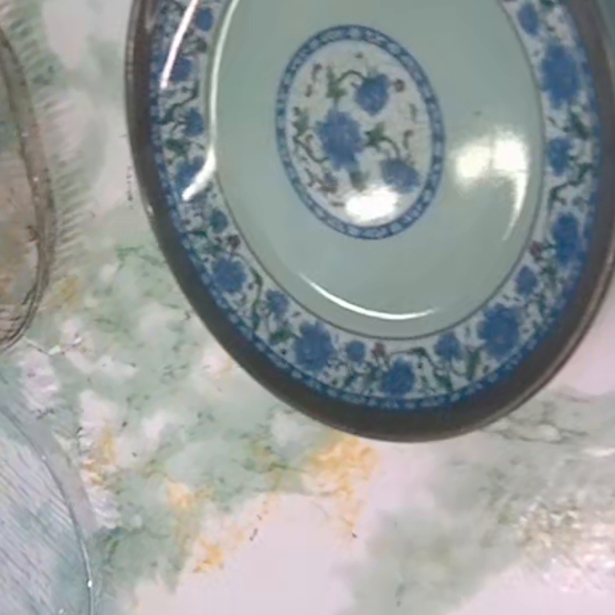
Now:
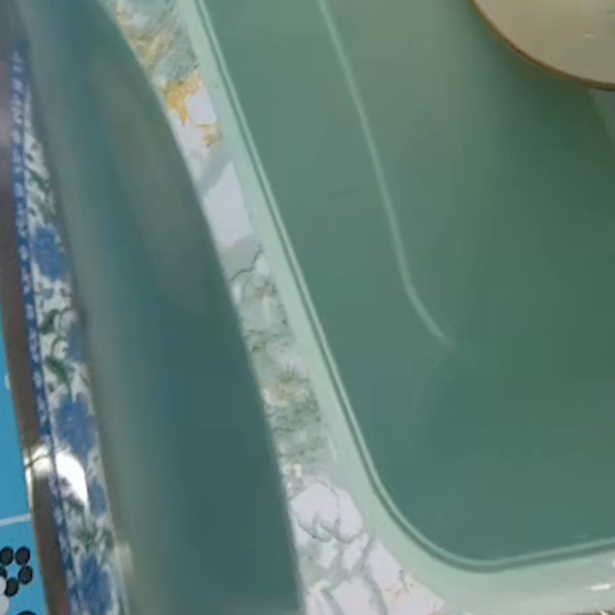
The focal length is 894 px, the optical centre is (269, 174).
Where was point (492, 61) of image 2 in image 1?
out of view
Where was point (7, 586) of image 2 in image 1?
out of view
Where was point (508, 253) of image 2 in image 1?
out of view
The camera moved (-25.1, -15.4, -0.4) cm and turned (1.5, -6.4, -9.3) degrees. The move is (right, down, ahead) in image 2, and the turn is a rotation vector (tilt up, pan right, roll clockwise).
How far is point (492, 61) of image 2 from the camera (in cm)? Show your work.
Same point in image 1: out of view, so can't triangulate
Depth by eye: about 36.4 cm
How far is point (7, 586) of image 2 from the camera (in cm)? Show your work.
Same point in image 1: out of view, so can't triangulate
Depth by eye: about 73.9 cm
